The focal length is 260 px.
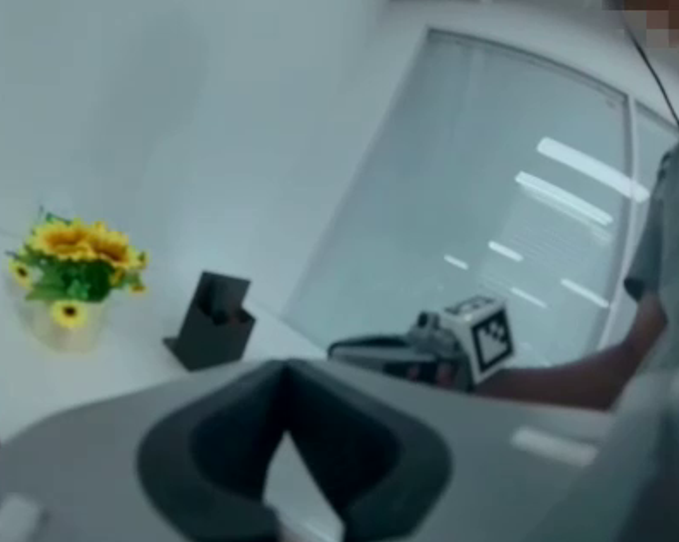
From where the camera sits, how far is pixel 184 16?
35.6 centimetres

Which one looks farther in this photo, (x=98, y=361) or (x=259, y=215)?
(x=259, y=215)

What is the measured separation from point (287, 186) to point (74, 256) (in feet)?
3.046

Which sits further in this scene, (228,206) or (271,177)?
(271,177)

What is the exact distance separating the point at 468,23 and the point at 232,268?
5.709 ft

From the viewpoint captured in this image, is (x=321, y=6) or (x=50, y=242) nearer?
(x=50, y=242)

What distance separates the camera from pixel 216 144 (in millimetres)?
649

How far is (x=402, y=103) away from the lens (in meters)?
1.011

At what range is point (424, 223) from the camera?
3.109 ft

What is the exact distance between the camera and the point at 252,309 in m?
0.905

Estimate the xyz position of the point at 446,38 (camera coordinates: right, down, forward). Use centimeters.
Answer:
(61.5, -114.0, 100.5)

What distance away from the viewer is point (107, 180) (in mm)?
418

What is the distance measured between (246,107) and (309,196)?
1.467 ft

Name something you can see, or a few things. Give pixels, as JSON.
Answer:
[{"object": "thin dark cable", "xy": [667, 103]}]

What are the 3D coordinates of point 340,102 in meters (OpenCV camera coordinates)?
(0.032, -0.779, 1.058)

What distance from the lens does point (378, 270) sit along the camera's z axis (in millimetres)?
966

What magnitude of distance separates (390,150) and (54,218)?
1103 millimetres

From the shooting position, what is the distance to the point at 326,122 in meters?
1.059
